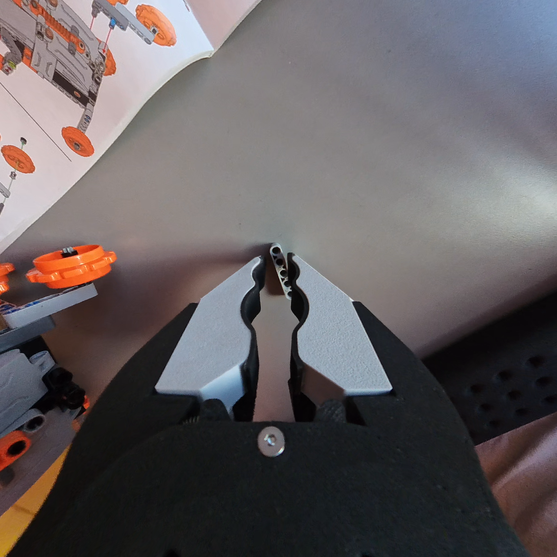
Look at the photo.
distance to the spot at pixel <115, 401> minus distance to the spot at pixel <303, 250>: -94 millimeters.
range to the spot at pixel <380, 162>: 137 millimeters.
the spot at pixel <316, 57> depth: 119 millimeters.
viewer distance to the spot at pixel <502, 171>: 139 millimeters.
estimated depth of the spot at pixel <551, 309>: 162 millimeters.
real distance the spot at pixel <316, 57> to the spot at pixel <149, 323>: 194 millimeters.
